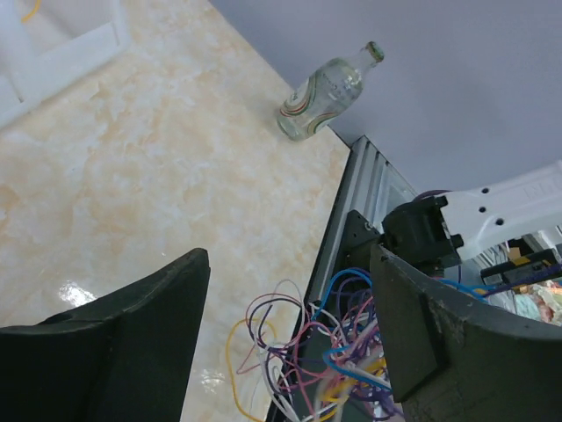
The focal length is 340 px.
[request] How far forward along the approach axis does the small bottle @ (335, 85) sit relative to the gripper's fingertips? [centimeters]
[reply] 32.9 cm
[request] If you want to line up with the small bottle @ (335, 85), is it a left or a right move?
[reply] right
